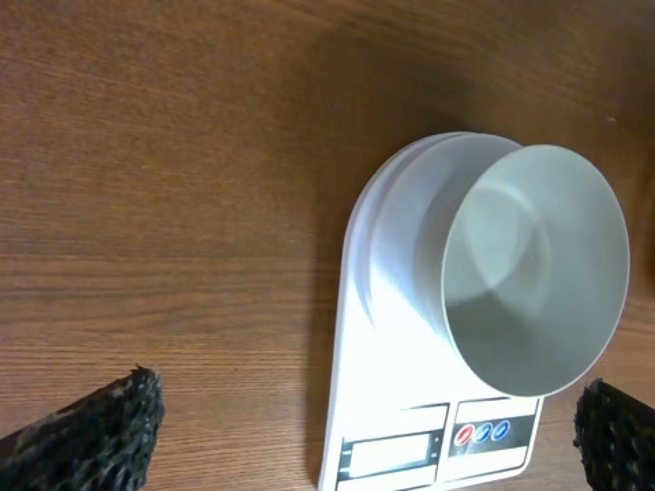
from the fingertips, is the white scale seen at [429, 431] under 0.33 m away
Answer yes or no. Yes
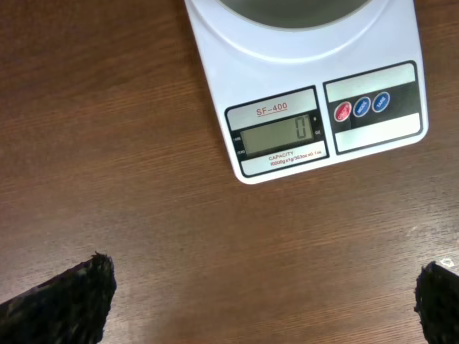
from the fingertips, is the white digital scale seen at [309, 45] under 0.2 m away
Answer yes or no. Yes
